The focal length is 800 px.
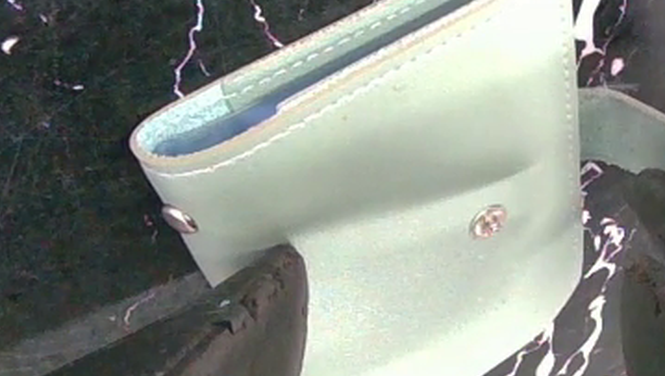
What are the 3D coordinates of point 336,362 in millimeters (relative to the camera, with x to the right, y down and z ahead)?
(1, 36, 171)

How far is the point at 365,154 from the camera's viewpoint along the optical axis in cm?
13.9

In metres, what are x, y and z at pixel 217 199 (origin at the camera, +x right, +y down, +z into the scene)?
(-0.018, 0.002, 0.134)

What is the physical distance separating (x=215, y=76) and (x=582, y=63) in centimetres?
8.2

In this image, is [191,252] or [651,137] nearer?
[191,252]

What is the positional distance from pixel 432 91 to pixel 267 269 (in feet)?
0.134

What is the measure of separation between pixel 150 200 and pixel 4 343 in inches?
1.40

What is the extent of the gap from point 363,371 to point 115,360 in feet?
0.295

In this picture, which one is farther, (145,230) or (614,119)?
(614,119)

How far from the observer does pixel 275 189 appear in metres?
0.136

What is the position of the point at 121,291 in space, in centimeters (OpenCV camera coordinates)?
(-3.7, 1.9, 15.3)

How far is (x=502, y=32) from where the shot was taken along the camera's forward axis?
138 mm

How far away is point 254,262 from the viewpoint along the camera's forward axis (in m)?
0.134

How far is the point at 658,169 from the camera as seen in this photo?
0.522 ft

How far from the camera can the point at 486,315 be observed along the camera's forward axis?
18.5 centimetres

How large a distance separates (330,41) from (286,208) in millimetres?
29

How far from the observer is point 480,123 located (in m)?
0.147

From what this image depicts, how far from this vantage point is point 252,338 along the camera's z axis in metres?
0.115

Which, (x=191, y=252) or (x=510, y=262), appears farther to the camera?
(x=510, y=262)

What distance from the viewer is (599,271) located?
0.745 feet

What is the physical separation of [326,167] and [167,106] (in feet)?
0.089
